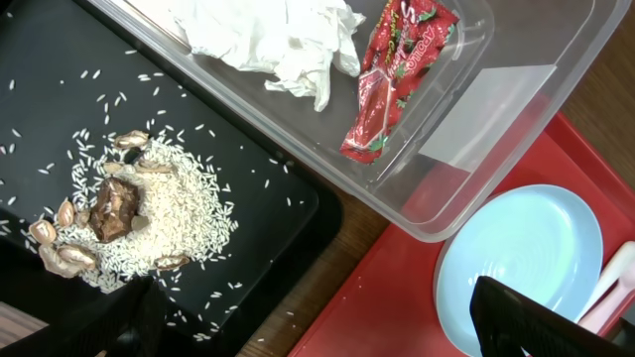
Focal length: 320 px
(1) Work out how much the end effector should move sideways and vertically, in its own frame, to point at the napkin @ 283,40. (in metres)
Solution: Left by 0.020 m / up by 0.061 m.
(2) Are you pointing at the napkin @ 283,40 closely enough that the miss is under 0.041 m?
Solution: Nope.
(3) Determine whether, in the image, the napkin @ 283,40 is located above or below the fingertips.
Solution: Above.
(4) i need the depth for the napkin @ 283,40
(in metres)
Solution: 0.203 m.
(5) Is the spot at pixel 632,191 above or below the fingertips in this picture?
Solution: Above.
